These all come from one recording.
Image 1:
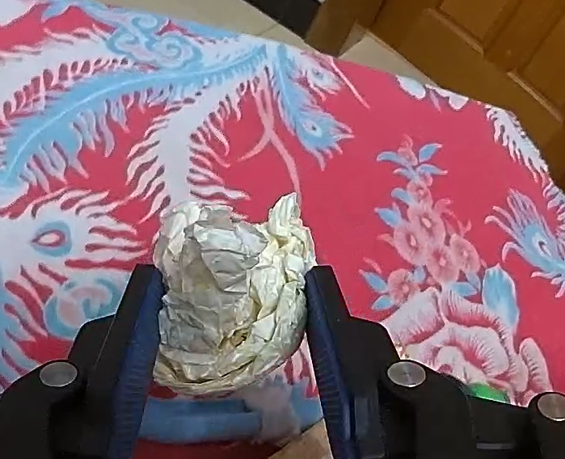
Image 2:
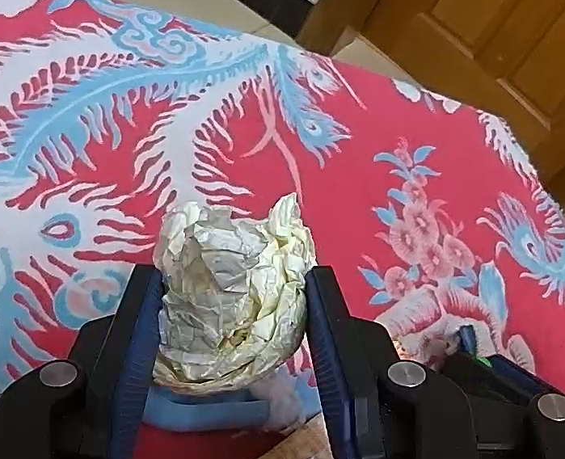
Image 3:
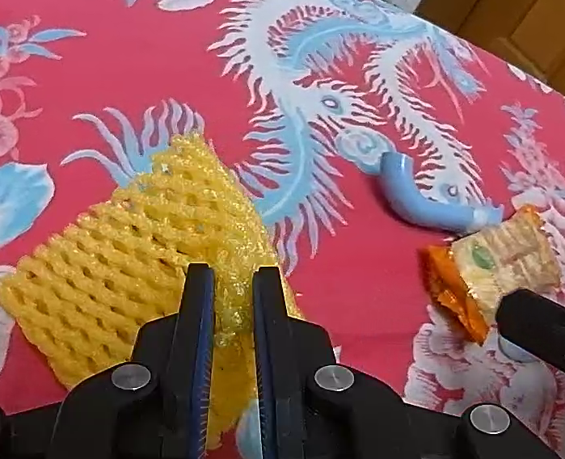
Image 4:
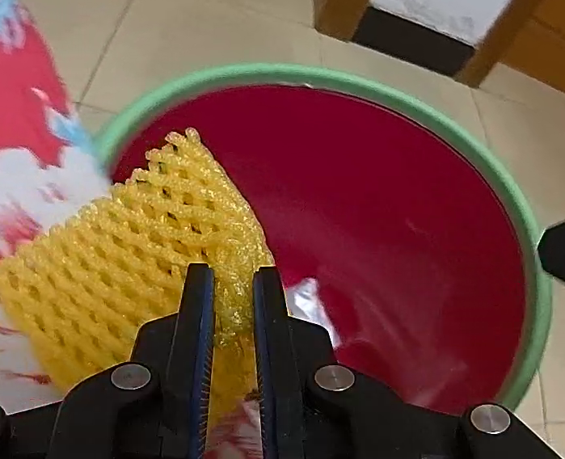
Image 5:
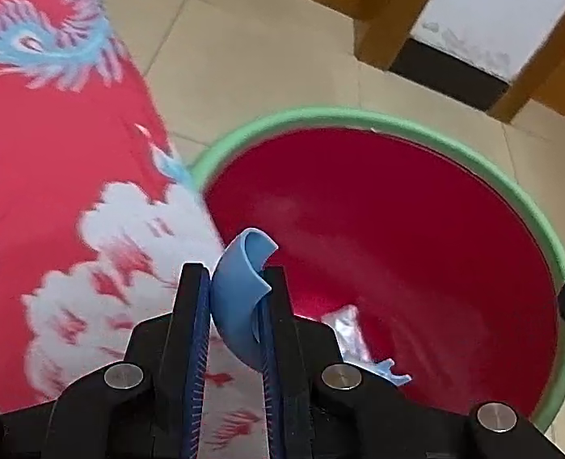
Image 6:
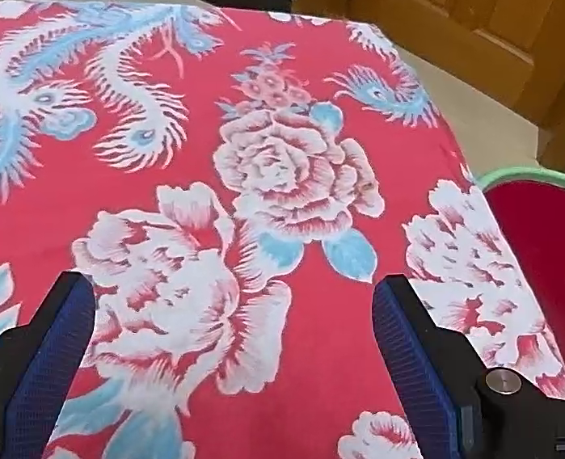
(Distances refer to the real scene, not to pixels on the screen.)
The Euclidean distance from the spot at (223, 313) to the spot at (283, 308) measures 3 cm.
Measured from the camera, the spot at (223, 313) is 25 cm away.
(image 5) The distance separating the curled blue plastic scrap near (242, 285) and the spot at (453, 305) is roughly 30 cm.
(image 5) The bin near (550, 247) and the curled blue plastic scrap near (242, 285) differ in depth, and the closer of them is the curled blue plastic scrap.
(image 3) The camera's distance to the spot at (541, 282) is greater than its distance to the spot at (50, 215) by 6 cm.
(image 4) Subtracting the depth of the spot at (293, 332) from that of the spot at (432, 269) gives 24 cm.
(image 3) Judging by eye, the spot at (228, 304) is 13 cm from the camera.
